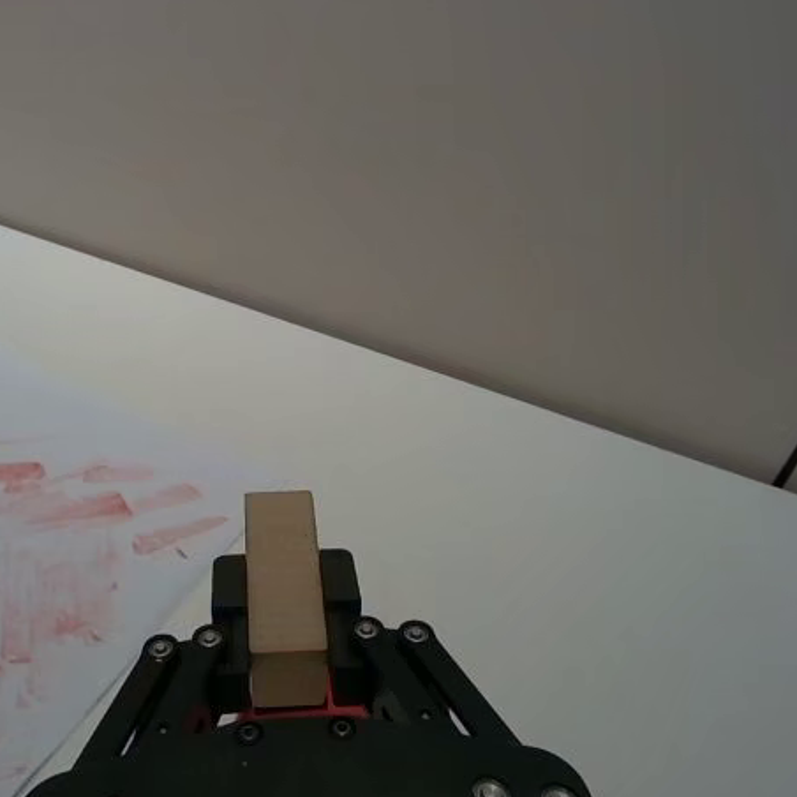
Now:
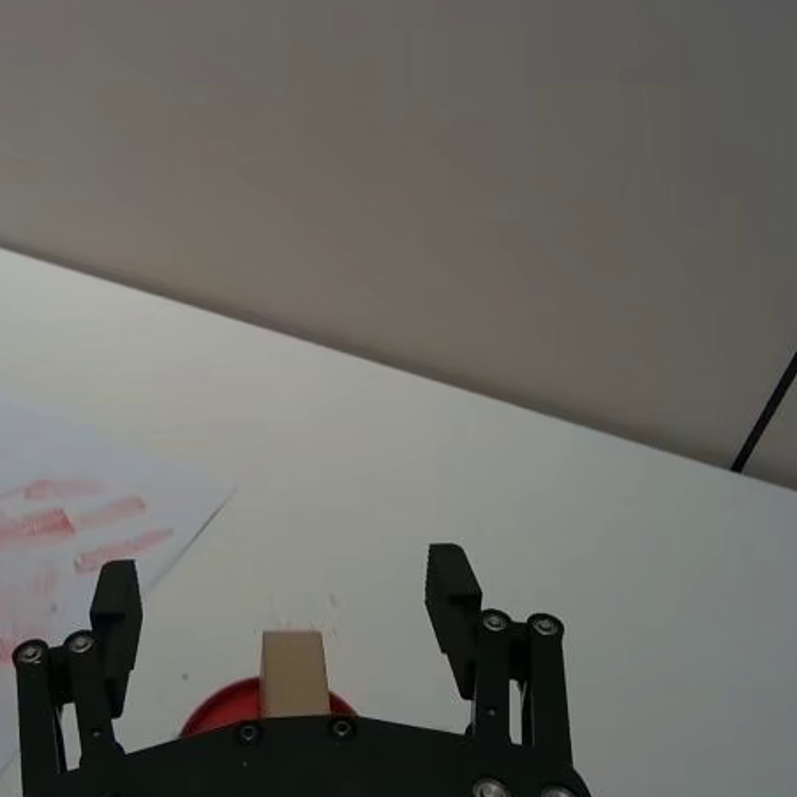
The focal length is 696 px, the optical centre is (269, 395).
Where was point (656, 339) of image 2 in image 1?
[702, 353]
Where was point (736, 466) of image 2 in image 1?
[777, 482]
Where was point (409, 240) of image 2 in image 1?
[459, 248]
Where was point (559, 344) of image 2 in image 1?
[604, 355]
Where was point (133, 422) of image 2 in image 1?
[185, 413]
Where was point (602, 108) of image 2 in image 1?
[658, 124]
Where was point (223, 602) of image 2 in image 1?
hidden
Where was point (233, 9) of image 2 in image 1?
[297, 18]
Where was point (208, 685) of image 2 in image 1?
hidden
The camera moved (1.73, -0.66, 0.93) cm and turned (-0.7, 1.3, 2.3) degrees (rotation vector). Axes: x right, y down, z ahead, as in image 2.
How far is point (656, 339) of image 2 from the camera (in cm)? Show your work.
Same point in image 1: (702, 353)
Lens distortion: small
Corrected for the turn = (702, 353) rotated by (0.7, -1.3, -2.3) degrees = (679, 328)
Parallax in x = 679 - 656 = 23 px
Pixels from centre = 679 - 269 = 410 px
Depth = (focal length · move right - pixels from centre · move ahead) / parallax = (696 · 1.73 - 410 · 0.93) / 23 = (1204.08 - 381.3) / 23 = 822.78 / 23 = 35.8 cm
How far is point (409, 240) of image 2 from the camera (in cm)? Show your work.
Same point in image 1: (459, 248)
Lens distortion: small
Corrected for the turn = (459, 248) rotated by (0.7, -1.3, -2.3) degrees = (436, 233)
Parallax in x = 436 - 409 = 27 px
Pixels from centre = 436 - 269 = 167 px
Depth = (focal length · move right - pixels from centre · move ahead) / parallax = (696 · 1.73 - 167 · 0.93) / 27 = (1204.08 - 155.31) / 27 = 1048.77 / 27 = 38.8 cm
